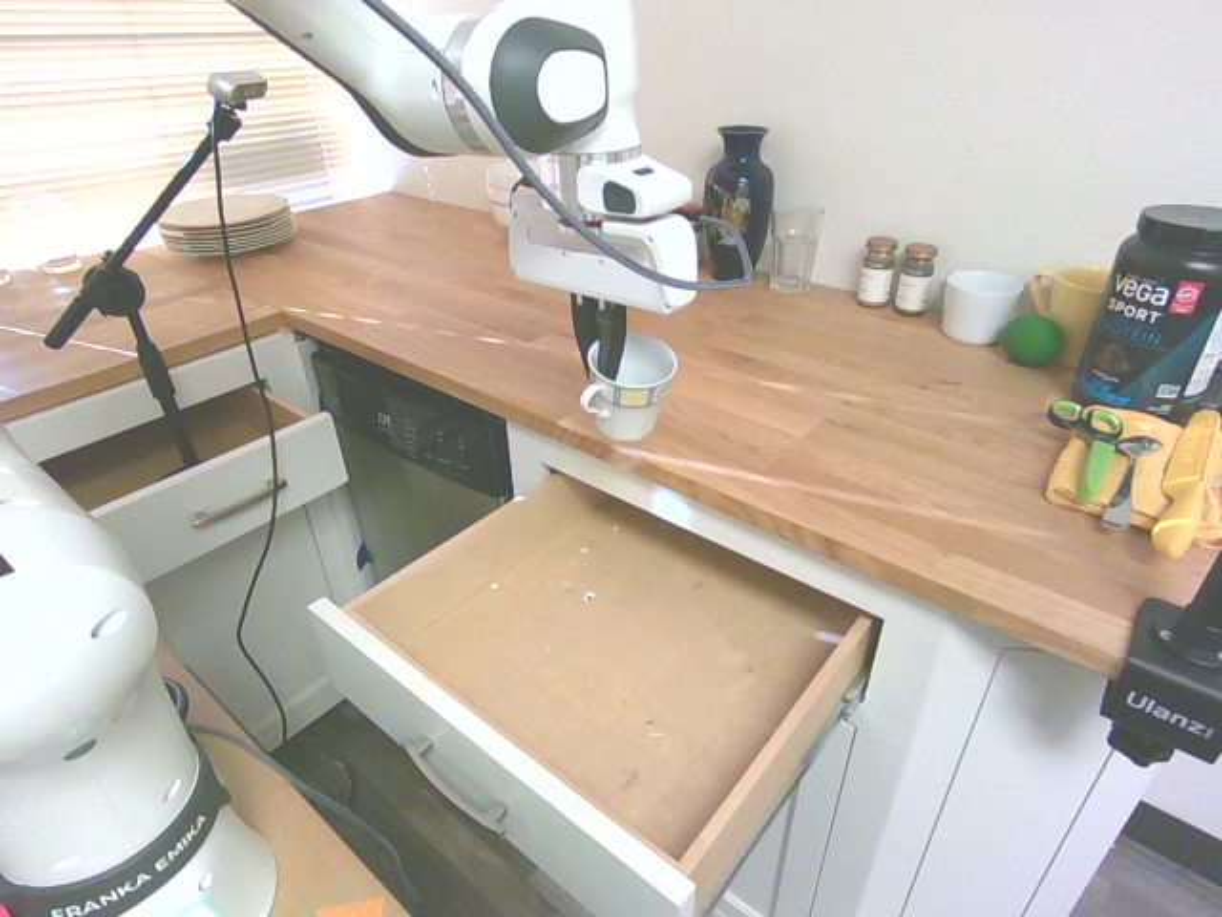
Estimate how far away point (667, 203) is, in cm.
58.6
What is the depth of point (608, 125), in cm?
58.1
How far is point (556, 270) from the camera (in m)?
0.69
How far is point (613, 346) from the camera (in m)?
0.70
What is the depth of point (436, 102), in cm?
52.6
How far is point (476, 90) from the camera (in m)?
0.50
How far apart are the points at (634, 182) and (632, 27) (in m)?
0.11
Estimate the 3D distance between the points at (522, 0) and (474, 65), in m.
0.07
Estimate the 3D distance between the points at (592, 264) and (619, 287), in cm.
3.4
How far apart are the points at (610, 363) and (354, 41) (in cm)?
32.7
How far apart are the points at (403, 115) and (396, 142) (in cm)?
3.7
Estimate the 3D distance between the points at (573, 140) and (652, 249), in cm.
10.3
